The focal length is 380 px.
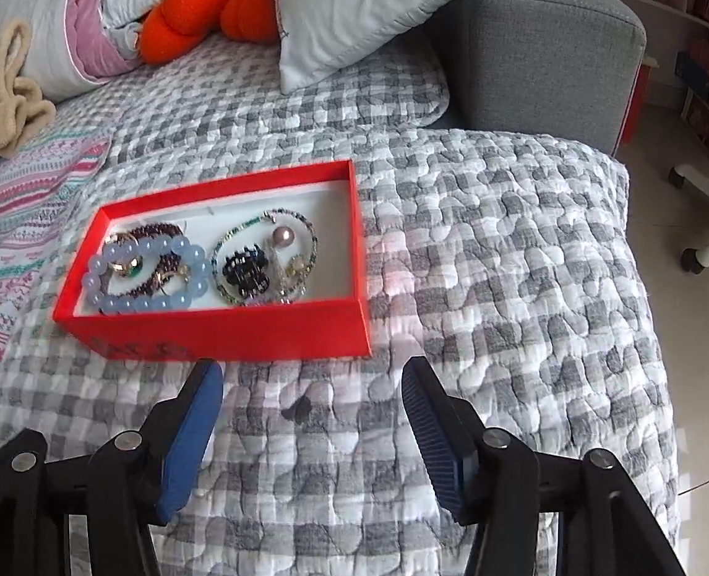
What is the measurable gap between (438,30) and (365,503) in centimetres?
47.6

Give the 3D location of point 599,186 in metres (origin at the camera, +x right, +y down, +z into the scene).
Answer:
(0.206, -0.080, 0.261)

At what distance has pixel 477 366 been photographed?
0.624 feet

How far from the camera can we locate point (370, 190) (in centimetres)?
27.1

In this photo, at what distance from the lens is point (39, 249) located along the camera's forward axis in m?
0.357

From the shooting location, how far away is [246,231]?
211mm

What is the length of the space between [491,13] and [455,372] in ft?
0.920

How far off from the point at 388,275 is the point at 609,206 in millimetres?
198

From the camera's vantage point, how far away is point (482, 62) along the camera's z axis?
28.3cm

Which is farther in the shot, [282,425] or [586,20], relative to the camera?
[586,20]

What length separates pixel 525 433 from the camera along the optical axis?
0.167 m

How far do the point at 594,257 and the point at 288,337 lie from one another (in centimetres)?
20.1

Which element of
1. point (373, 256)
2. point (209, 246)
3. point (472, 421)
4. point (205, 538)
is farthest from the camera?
point (373, 256)

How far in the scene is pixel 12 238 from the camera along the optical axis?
1.223 feet

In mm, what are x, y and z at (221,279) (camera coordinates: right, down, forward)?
(-70, -4, 194)

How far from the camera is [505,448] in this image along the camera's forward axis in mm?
74

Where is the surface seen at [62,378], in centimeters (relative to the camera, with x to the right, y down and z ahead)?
(-20.4, 6.9, 20.6)

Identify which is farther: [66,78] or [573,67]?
[66,78]

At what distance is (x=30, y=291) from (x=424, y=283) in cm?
35.2

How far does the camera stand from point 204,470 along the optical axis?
6.75 inches

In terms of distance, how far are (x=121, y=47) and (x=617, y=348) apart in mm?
950

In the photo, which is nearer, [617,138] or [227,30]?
[617,138]

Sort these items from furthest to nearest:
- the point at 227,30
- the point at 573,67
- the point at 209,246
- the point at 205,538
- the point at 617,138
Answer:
the point at 227,30 → the point at 617,138 → the point at 573,67 → the point at 209,246 → the point at 205,538
